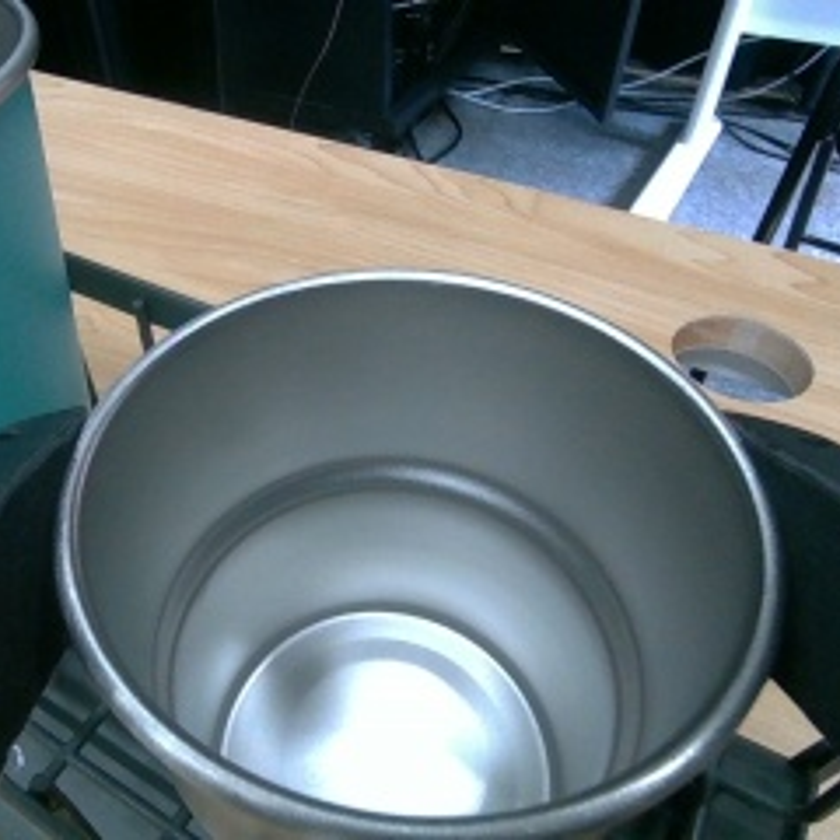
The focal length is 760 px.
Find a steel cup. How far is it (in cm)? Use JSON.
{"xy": [418, 561], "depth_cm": 13.0}
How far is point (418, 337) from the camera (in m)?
0.11
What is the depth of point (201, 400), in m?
0.10
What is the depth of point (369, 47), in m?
1.44
